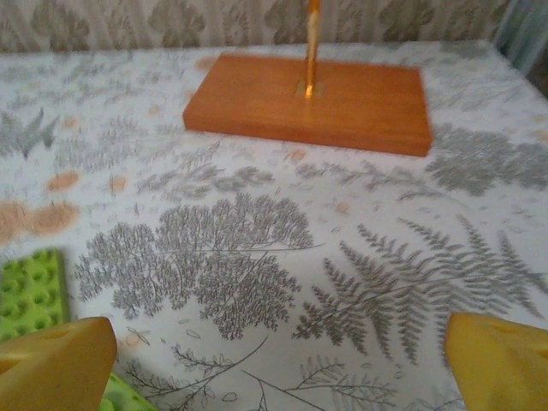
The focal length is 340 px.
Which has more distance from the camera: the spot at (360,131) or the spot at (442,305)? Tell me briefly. The spot at (360,131).
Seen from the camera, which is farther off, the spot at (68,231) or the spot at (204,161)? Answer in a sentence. It would be the spot at (204,161).
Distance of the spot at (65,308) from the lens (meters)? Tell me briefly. Estimated at 0.190 metres.
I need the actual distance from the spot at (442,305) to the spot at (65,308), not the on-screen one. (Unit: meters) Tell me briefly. Just about 0.219 metres.
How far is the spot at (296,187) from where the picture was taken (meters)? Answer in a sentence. Its depth is about 0.257 metres.
